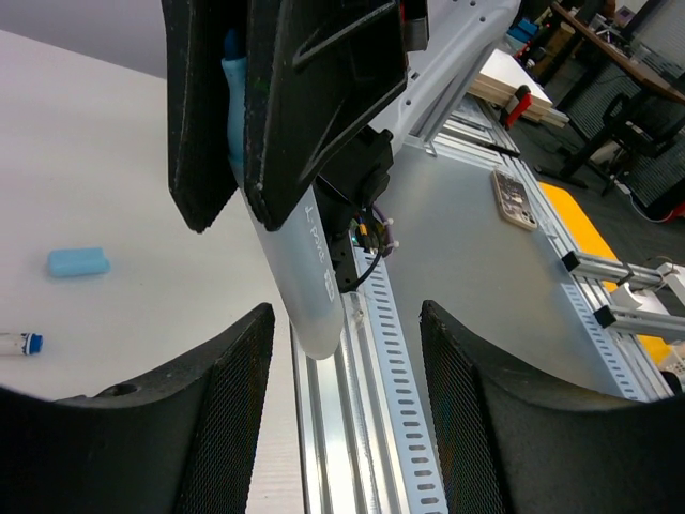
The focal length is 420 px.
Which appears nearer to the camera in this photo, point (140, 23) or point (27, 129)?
point (27, 129)

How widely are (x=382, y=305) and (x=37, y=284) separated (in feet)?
1.08

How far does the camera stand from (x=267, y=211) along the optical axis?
84 millimetres

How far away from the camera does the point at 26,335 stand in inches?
11.81

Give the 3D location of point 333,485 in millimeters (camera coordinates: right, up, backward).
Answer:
(-12, -184, -338)

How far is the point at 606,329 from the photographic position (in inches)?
25.58

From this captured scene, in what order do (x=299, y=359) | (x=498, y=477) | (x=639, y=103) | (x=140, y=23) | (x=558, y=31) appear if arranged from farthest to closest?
(x=558, y=31)
(x=639, y=103)
(x=140, y=23)
(x=299, y=359)
(x=498, y=477)

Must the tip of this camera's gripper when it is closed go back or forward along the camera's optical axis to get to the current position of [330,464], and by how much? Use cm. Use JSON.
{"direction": "forward", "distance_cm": 19.9}

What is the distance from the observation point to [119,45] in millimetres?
598

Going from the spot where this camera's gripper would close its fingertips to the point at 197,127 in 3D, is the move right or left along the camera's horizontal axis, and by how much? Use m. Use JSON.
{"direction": "left", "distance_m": 0.031}

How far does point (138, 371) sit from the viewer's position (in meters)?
0.33

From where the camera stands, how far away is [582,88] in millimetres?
4100

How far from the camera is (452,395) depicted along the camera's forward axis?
102 millimetres

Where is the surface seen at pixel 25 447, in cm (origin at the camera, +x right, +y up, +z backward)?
(-3.2, -1.9, -4.1)

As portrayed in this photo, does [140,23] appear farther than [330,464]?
Yes

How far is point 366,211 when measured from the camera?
0.57 m

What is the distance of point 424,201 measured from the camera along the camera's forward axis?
0.67 metres

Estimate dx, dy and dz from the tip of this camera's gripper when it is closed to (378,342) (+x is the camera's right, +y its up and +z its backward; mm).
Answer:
(34, -71, -301)

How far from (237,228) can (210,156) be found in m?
0.39

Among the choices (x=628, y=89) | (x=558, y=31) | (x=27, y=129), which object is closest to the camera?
(x=27, y=129)

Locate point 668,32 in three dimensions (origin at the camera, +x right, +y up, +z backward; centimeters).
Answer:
(282.2, 199.3, -366.7)

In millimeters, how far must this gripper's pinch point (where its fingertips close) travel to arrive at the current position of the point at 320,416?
254

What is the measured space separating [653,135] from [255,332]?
432.2cm

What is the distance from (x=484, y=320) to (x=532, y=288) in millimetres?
147

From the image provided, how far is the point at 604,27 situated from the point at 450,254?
3731 millimetres

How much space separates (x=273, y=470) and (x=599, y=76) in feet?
15.80

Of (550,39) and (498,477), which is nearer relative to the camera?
(498,477)
